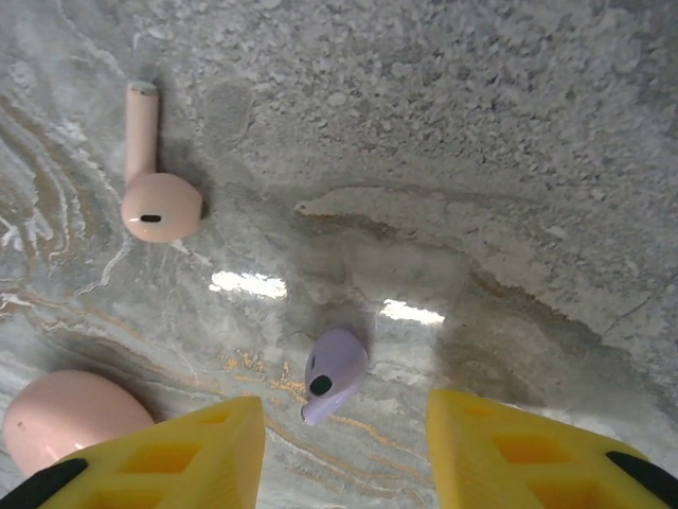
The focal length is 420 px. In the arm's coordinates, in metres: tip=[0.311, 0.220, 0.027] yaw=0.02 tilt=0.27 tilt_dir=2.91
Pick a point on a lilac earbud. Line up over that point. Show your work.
Lilac earbud: at (337, 360)
Going straight down, the gripper lands at: (357, 378)
Gap right in the image ≈ -0.002 m
Gap up in the image ≈ 0.013 m
Image right, in the arm's axes = (cos(yaw), sin(yaw)) = (cos(0.02), sin(0.02)) = (1.000, 0.020)
Image up, in the arm's axes = (-sin(yaw), cos(yaw)) = (-0.020, 1.000)
Move = gap right × image right + gap up × image up = -0.002 × (1.000, 0.020) + 0.013 × (-0.020, 1.000) = (-0.002, 0.013) m
Target = tip + move = (0.311, 0.220) + (-0.002, 0.013) = (0.309, 0.233) m
Length of the move = √((-0.002)² + 0.013²) = 0.013 m
Lined up to begin with (within 0.02 m)? 0.013 < 0.02, so yes
